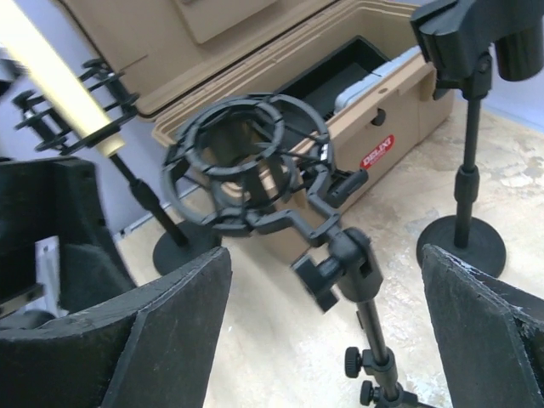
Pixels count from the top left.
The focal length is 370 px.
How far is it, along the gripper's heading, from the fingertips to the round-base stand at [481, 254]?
18.9 centimetres
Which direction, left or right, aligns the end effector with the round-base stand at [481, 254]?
Right
